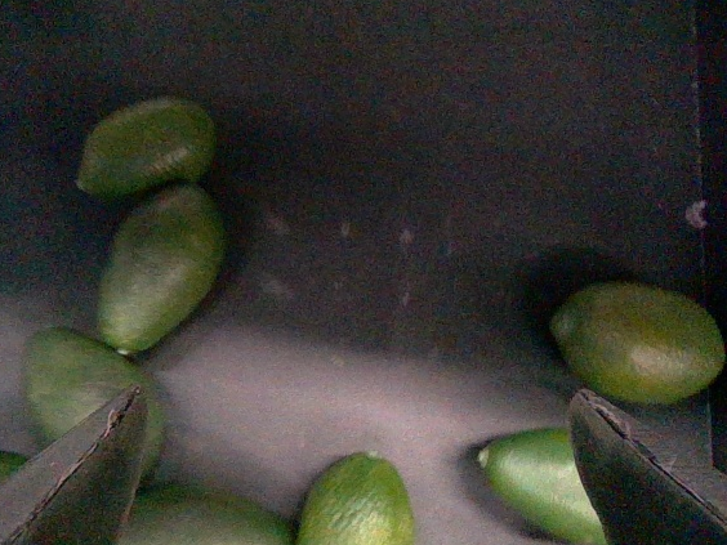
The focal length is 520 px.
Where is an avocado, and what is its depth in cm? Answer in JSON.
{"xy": [357, 526], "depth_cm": 23.1}
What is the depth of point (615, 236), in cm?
33.4
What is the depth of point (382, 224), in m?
0.33
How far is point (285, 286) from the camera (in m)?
0.32
